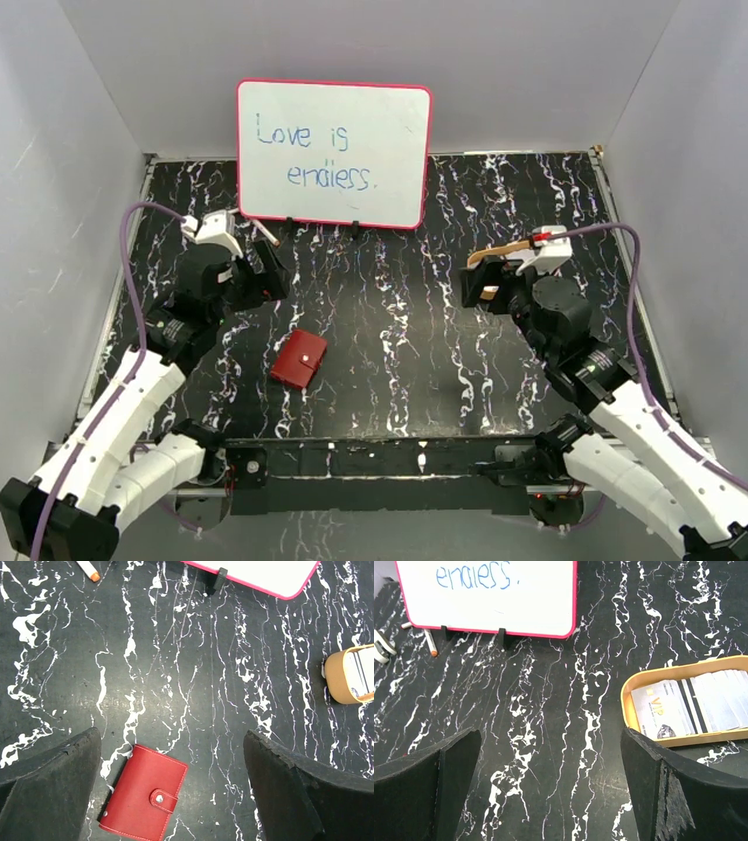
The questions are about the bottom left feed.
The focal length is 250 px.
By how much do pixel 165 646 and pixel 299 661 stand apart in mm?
259

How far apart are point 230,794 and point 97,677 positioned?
25.4cm

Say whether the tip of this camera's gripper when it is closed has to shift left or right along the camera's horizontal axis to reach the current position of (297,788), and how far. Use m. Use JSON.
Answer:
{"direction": "right", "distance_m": 0.046}

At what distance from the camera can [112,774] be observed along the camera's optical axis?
1.018 ft

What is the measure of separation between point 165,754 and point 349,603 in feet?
1.690

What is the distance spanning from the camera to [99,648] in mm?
323

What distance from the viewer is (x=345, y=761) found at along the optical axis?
0.487m

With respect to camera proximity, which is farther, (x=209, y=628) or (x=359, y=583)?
(x=359, y=583)

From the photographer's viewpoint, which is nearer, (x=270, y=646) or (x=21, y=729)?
(x=21, y=729)

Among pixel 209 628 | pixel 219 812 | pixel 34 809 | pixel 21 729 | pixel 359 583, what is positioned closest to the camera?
pixel 34 809

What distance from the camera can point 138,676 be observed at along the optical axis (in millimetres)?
340

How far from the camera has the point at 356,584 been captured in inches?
22.46

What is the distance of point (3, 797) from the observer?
2.46 inches

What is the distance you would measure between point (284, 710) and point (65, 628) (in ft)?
1.184

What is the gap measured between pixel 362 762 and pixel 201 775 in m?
0.356

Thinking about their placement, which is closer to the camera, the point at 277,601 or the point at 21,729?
the point at 21,729

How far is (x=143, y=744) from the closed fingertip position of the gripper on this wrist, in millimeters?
192

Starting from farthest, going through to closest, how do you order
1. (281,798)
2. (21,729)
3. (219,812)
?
1. (219,812)
2. (21,729)
3. (281,798)

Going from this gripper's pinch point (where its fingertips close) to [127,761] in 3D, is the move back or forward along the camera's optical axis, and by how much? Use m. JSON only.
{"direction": "forward", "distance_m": 0.171}

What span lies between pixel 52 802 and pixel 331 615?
1.945 feet

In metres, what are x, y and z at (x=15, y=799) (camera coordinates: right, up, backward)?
(-0.048, -0.027, -0.067)

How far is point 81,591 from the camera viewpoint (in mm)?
322

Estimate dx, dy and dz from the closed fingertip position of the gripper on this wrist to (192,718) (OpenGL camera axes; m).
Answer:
(0.017, -0.006, -0.217)

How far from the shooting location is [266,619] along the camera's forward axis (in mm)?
448

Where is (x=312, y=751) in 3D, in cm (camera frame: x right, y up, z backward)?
(22.3, -9.0, -45.5)

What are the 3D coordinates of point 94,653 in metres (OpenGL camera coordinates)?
(-0.119, 0.062, -0.319)

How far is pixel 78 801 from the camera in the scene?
4.42 inches
